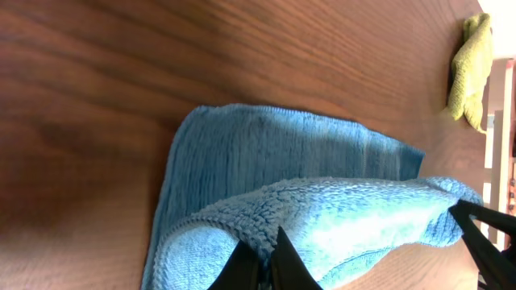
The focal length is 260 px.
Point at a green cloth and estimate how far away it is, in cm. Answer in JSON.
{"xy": [472, 63], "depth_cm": 42.5}
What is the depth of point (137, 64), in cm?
12.0
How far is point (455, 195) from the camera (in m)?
0.248
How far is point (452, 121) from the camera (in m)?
0.454
